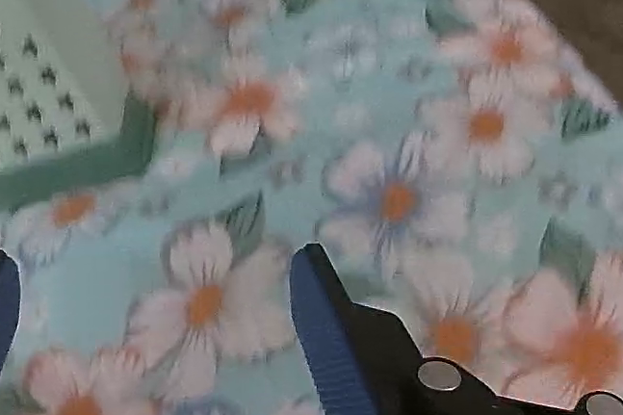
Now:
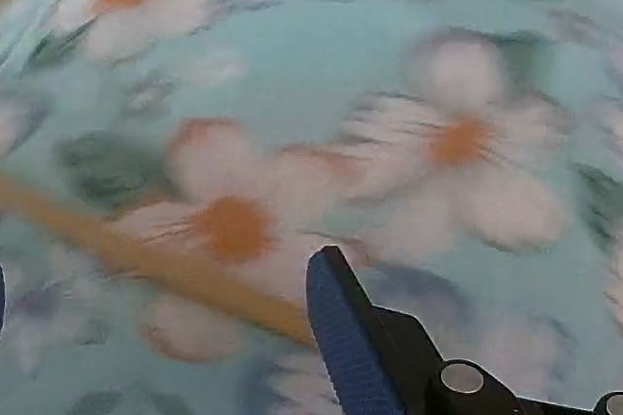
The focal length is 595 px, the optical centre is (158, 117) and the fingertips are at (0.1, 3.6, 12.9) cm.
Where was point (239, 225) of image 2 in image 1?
out of view
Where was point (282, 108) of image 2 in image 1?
[85, 327]
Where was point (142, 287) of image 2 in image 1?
out of view
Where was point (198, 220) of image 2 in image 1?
out of view
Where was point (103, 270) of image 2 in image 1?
out of view
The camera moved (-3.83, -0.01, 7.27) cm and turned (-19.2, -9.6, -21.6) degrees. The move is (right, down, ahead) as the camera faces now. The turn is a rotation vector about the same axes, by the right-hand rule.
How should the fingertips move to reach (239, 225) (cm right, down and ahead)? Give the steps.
In image 1: out of view, so can't triangulate
Depth: about 14.6 cm
Right of the camera = (x - centre x) * depth / focal length = (239 - 158) * 14.6 / 595 = 2.0 cm
Down from the camera = (y - centre y) * depth / focal length = (225 - 117) * 14.6 / 595 = 2.7 cm
Offset = (right, down, depth) - fingertips = (2.0, 2.7, 14.6) - (0.1, 3.6, 12.9) = (1.9, -0.9, 1.7) cm
Would closing now pinch that exact spot? no
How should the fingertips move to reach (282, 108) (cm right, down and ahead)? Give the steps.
In image 1: (85, 327)
Lens distortion: too large to triangulate
Depth: about 16.1 cm
Right of the camera = (x - centre x) * depth / focal length = (282 - 158) * 16.1 / 595 = 3.4 cm
Down from the camera = (y - centre y) * depth / focal length = (108 - 117) * 16.1 / 595 = -0.2 cm
Offset = (right, down, depth) - fingertips = (3.4, -0.2, 16.1) - (0.1, 3.6, 12.9) = (3.3, -3.8, 3.2) cm
Would closing now pinch that exact spot? no
